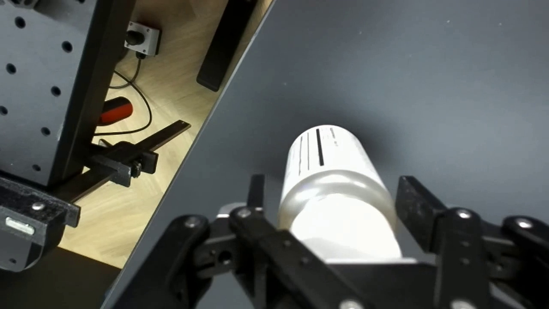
Input: Find which of the black clamp at column 124, row 160 and point column 104, row 36 lies farther from the camera.
Output: the black clamp at column 124, row 160
Input: What is the distance between the black clamp at column 124, row 160 and point column 348, row 296, measured point to point? Report lengths in cm.
Output: 25.2 cm
Input: Distance of point column 261, row 26 from the lens? Report lengths in cm.
Output: 18.9 cm
Input: Quick check: how far is point column 526, row 74 from point column 159, row 186? Report lengths in cm.
Output: 106.2 cm
Input: Would you say point column 526, row 74 sits under 9 cm away from the camera?
Output: no
Input: Compute the norm of the vector from point column 104, row 36 to point column 261, row 26. Report lengths in cm.
Output: 10.2 cm
